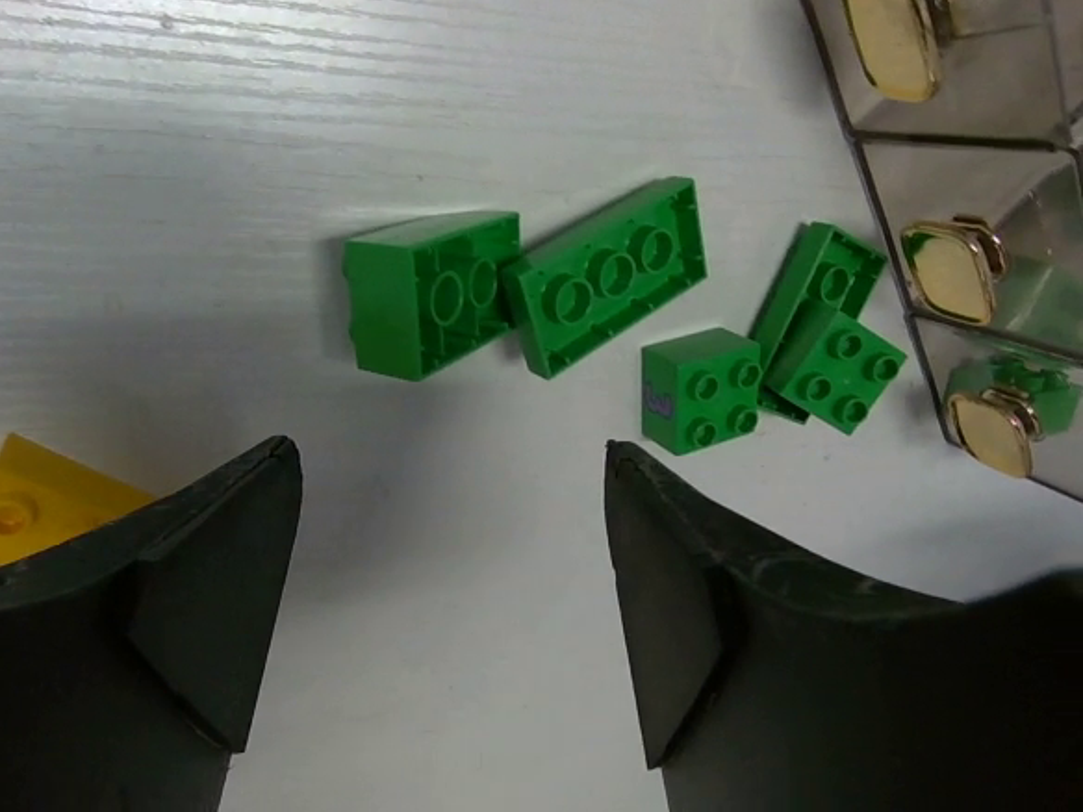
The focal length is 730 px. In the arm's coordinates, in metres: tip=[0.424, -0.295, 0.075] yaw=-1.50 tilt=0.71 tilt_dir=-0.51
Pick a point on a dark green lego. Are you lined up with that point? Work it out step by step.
Dark green lego: pixel (425, 293)
Spot straight below the gripper: (367, 376)
Error right in the image: about 0.005 m
Error up in the image: about 0.029 m
Image right, in the arm's axes = (cos(yaw), sin(yaw)) = (cos(-1.50), sin(-1.50)) = (0.071, -0.997)
Image up, in the arm's axes = (-sin(yaw), cos(yaw)) = (0.997, 0.071)
Move = error right * image right + error up * image up = 0.005 * (0.071, -0.997) + 0.029 * (0.997, 0.071) = (0.029, -0.003) m
Target = tip + move = (0.424, -0.295) + (0.029, -0.003) = (0.453, -0.298) m
Distance to move = sqrt(0.029^2 + (-0.003)^2) = 0.029 m
Lined up (within 0.02 m)? 0.029 >= 0.02, so no
